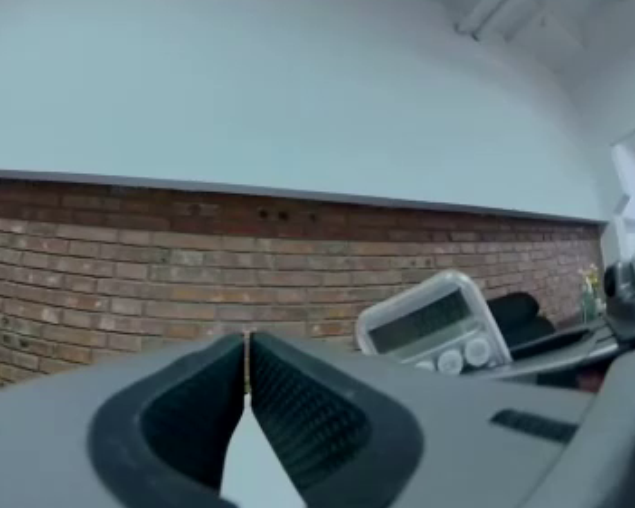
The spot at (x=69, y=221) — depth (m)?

Maybe 0.672 meters.

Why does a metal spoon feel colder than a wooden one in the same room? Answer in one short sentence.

Metal conducts heat away from your hand faster than wood does.

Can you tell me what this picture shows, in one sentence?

A gripper with dark, textured fingers is in the foreground, with a pale device with a grey screen and round knobs or buttons behind it, in front of a wall that is brick below and white above.

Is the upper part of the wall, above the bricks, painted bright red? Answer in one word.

White

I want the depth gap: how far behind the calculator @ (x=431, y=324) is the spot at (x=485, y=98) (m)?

Around 1.225 meters, I think.

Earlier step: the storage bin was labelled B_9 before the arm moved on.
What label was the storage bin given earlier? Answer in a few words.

It was B_9.

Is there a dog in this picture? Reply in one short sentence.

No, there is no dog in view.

